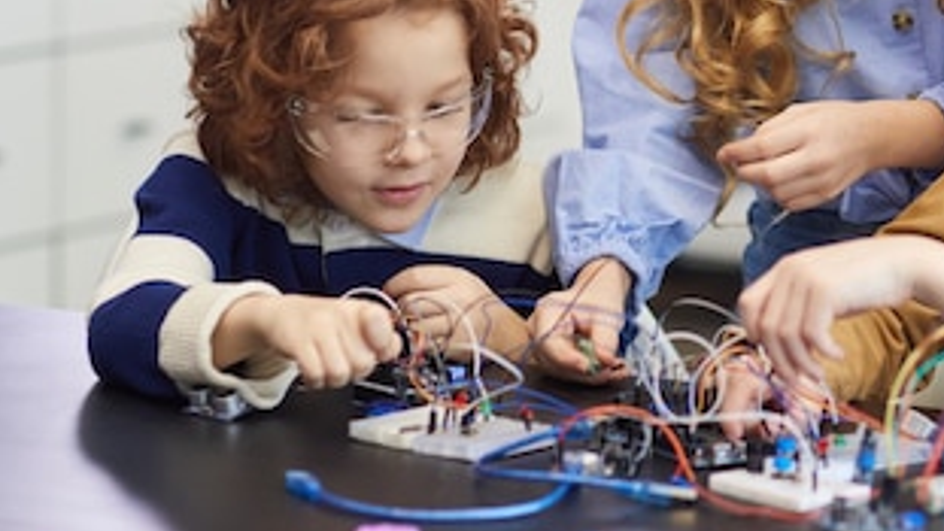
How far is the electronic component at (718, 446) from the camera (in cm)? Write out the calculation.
Edges: (690, 457), (765, 446)
Physical span ~ 4.3 cm
Span in the image = sqrt((765 - 690)**2 + (457 - 446)**2) = 76 px
Focal length ~ 3880 px
Depth = focal length * physical span / span in the image = 3880 * 4.3 / 76 = 219.5 cm
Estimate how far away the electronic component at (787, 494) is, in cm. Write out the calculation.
Edges: (708, 488), (869, 490)
Physical span ~ 8.9 cm
Span in the image = sqrt((869 - 708)**2 + (490 - 488)**2) = 161 px
Depth = focal length * physical span / span in the image = 3880 * 8.9 / 161 = 214.5 cm
